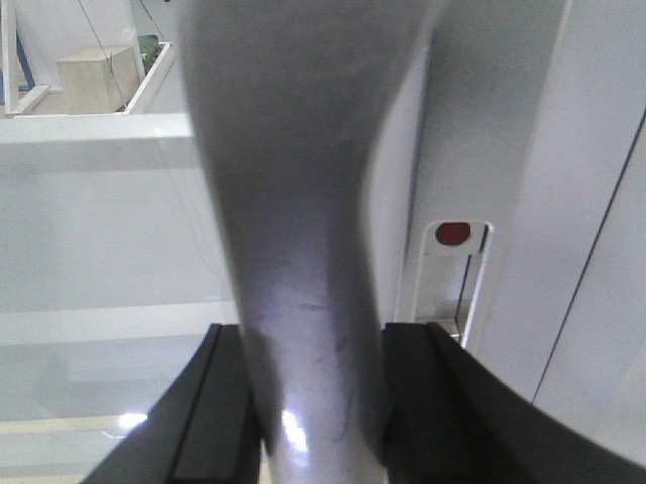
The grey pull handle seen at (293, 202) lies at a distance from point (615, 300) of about 197 mm.
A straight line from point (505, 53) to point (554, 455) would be 129 mm long.
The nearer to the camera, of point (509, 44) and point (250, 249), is point (250, 249).
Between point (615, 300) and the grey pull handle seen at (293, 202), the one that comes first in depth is the grey pull handle seen at (293, 202).
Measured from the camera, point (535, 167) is 191 mm away.
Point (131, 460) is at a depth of 67 mm.
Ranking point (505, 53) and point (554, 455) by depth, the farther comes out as point (505, 53).
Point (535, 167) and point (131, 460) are 171 mm apart.
